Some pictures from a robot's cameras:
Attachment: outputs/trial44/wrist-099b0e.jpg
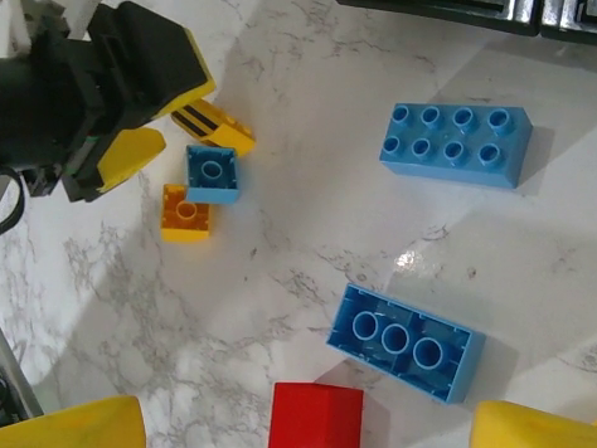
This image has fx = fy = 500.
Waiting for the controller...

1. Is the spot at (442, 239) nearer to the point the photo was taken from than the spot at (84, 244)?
Yes
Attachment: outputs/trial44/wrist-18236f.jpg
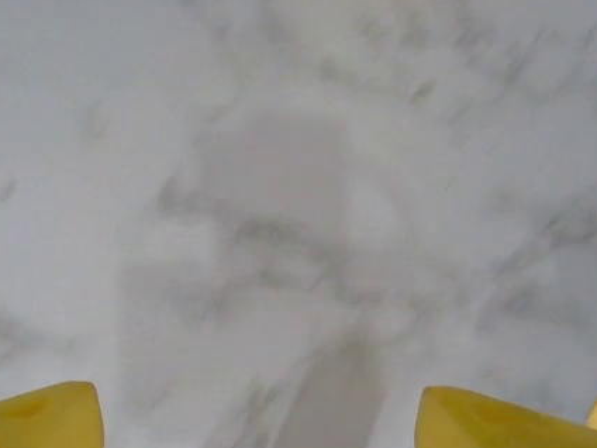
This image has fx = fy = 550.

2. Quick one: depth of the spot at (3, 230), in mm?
183 mm
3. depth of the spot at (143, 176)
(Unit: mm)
210 mm
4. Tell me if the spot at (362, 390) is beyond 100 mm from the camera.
Yes
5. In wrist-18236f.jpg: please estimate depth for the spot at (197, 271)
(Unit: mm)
223 mm
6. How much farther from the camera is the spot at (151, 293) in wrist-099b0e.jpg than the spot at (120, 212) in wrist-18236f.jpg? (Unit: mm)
150 mm
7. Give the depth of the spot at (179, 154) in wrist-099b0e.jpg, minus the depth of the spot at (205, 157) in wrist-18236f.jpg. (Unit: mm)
155 mm
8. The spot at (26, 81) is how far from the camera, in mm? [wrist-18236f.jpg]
186 mm
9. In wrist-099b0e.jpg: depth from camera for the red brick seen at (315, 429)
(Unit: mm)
216 mm
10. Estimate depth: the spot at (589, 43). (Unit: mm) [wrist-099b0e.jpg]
196 mm
